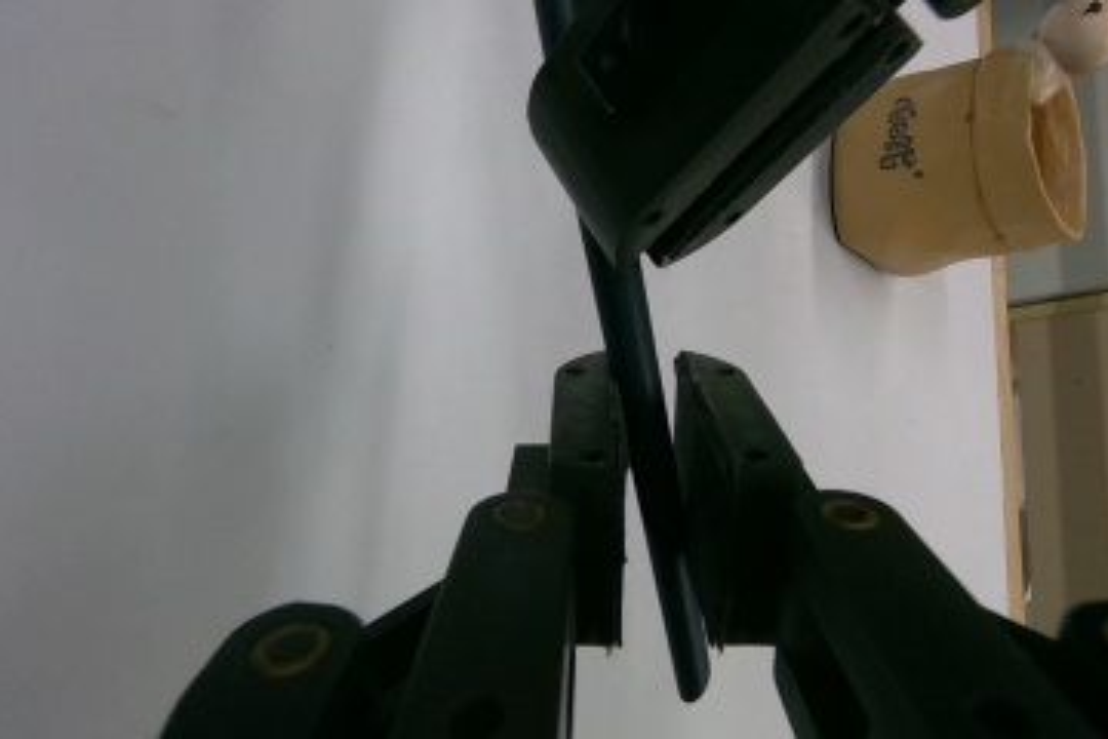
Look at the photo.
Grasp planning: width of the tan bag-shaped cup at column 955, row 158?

A gripper closing on the tan bag-shaped cup at column 955, row 158 needs an opening of about 7.3 cm.

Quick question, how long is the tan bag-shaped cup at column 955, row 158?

The estimate for the length of the tan bag-shaped cup at column 955, row 158 is 10.5 cm.

